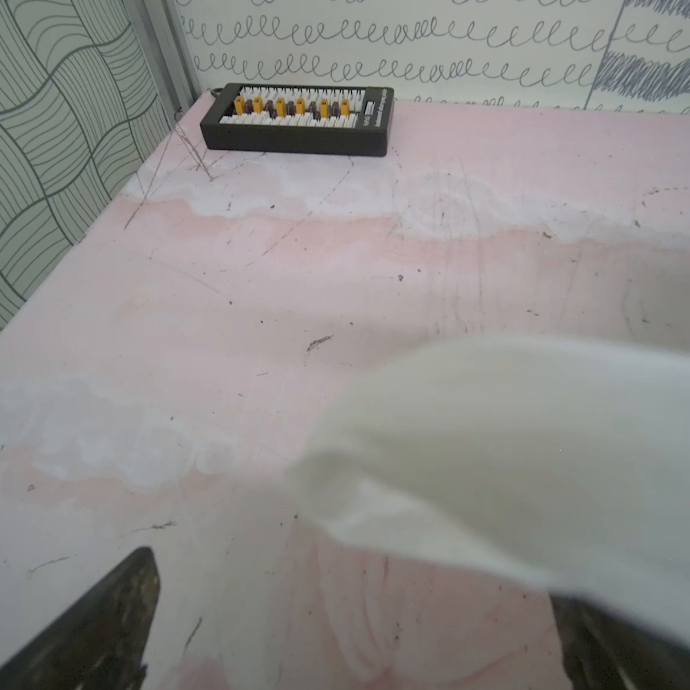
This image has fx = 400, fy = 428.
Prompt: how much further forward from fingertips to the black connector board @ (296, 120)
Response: Approximately 11 in

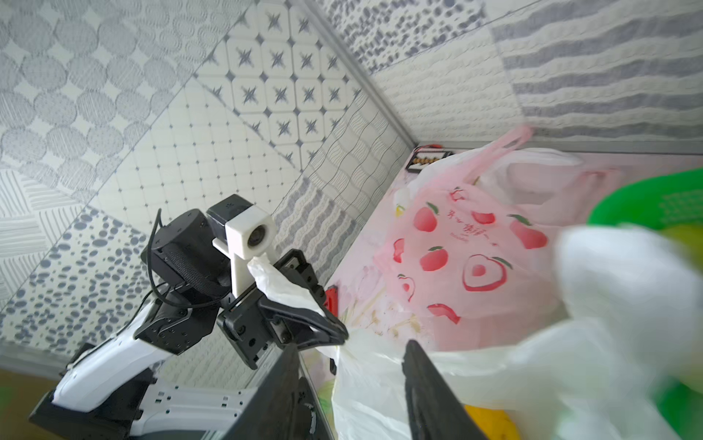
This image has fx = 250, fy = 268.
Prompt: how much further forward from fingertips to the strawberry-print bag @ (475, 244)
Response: Approximately 11 in

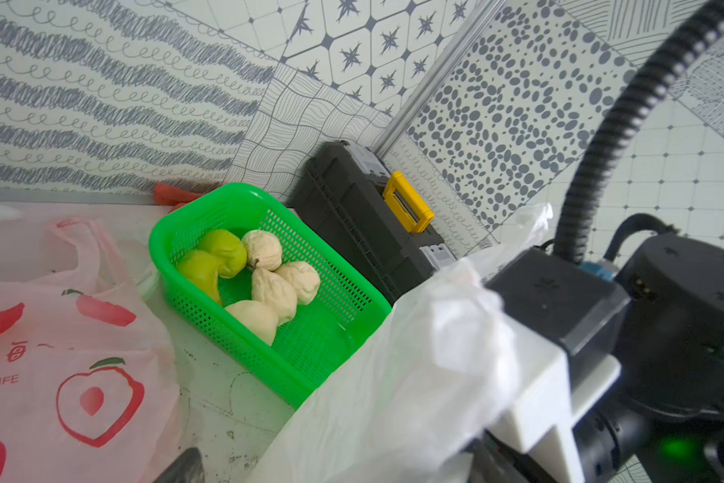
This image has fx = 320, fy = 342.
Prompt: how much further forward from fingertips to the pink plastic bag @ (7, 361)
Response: Approximately 5 in

